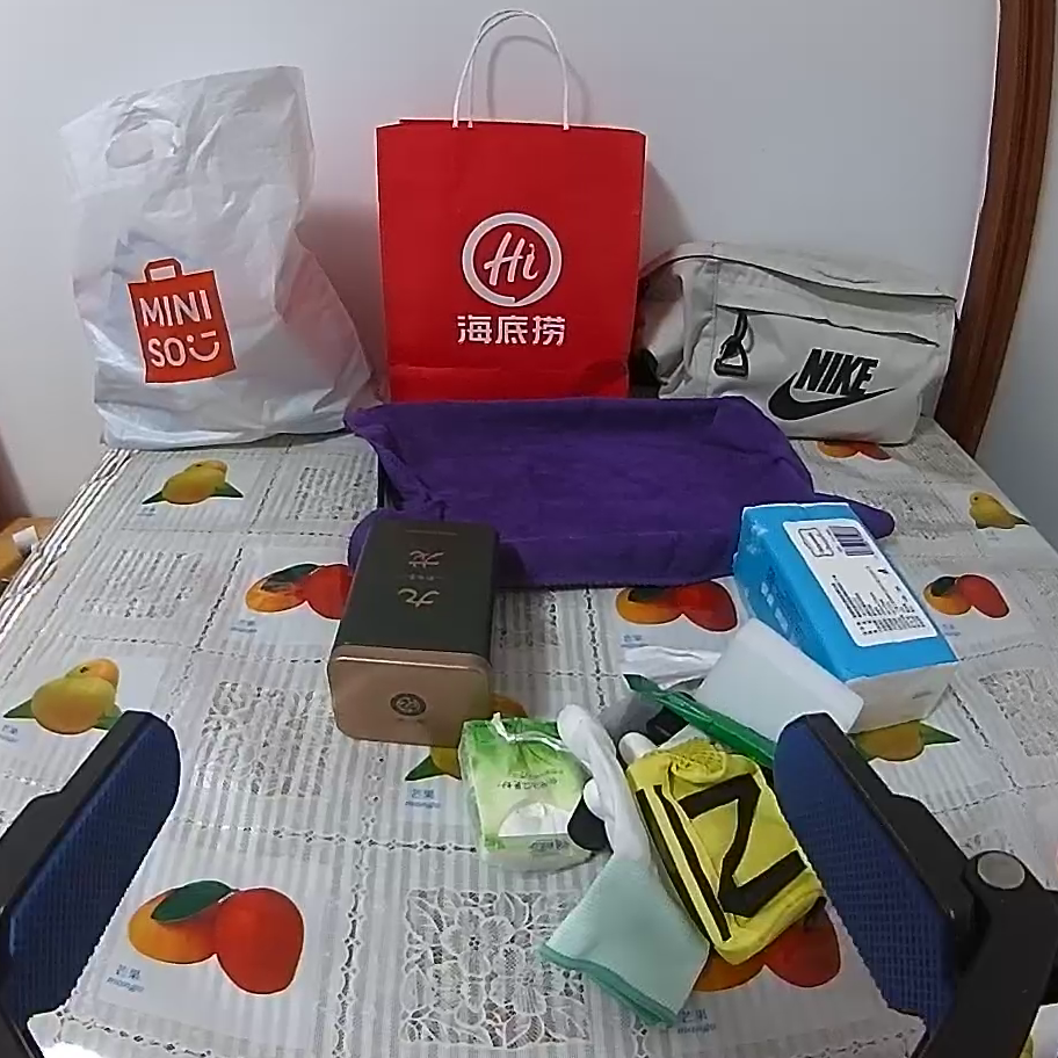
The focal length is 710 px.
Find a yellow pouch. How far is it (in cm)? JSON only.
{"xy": [729, 846], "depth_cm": 27.1}
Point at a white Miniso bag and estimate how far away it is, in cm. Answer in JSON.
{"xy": [195, 289], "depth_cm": 50.5}
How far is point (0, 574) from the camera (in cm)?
72.2
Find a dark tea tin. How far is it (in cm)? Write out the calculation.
Location: (415, 631)
Endpoints: (338, 626), (491, 632)
Size in the image = √((491 - 338)² + (632 - 626)²) = 153 px
Real size ≈ 7.7 cm
Depth = focal length · real size / size in the image = 710 · 7.7 / 153 = 35.7 cm
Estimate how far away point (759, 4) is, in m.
0.554
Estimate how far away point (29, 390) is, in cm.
74.4
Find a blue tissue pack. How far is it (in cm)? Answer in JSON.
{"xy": [839, 608], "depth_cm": 37.1}
